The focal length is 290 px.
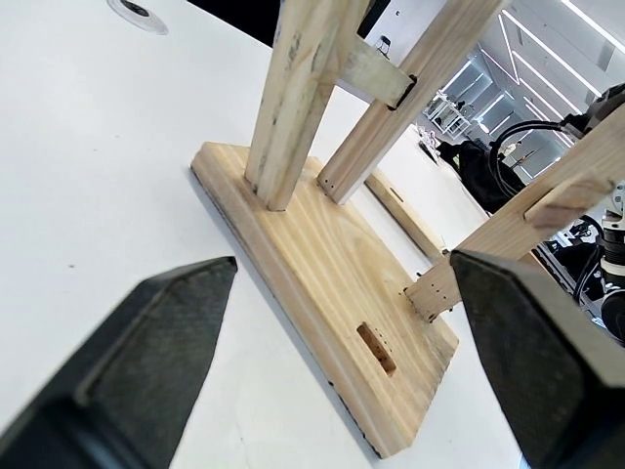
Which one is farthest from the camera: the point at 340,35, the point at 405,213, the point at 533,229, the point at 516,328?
the point at 405,213

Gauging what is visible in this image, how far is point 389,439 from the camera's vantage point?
0.170m

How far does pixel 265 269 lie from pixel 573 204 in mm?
218

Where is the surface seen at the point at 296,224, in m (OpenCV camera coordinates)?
(-0.027, -0.020, 0.228)

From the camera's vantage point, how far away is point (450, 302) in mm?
258

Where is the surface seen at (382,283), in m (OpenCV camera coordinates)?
(0.046, 0.030, 0.263)

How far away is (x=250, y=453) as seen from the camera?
5.37 inches

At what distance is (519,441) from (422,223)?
41.2 centimetres

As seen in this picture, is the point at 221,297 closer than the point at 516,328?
No

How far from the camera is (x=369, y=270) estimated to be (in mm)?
263

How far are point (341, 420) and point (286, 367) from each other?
45 millimetres

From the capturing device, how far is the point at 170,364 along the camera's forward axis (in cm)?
6.4

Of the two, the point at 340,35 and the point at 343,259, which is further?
the point at 343,259

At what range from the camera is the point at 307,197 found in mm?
268

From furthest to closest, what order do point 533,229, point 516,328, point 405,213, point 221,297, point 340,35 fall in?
point 405,213 → point 533,229 → point 340,35 → point 221,297 → point 516,328

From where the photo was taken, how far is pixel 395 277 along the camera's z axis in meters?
0.288

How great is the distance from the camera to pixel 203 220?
21.4 cm

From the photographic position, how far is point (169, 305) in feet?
0.210

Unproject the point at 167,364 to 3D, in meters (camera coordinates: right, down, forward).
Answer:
(-0.035, 0.024, 0.063)

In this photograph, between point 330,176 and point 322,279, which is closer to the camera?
point 322,279

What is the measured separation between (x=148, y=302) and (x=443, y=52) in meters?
0.261

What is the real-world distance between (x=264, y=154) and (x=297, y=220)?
0.179 feet

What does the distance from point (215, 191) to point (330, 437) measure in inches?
7.04
